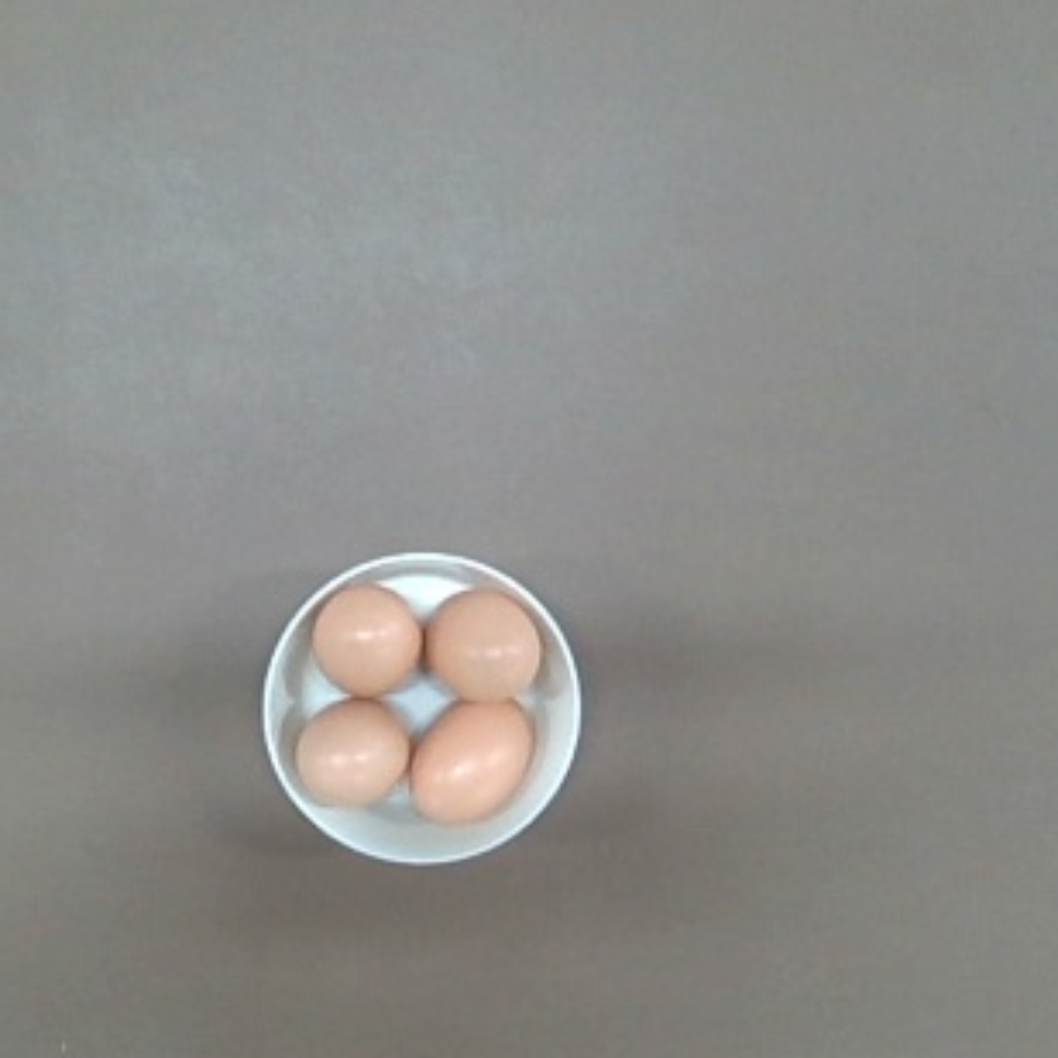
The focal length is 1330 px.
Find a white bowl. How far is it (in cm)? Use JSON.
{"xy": [393, 833], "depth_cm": 51.6}
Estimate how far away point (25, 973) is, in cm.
56.3
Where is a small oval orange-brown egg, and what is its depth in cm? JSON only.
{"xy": [468, 764], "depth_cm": 50.5}
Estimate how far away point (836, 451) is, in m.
0.540
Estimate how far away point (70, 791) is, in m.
0.552
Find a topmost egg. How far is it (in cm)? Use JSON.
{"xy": [369, 626], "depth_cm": 49.2}
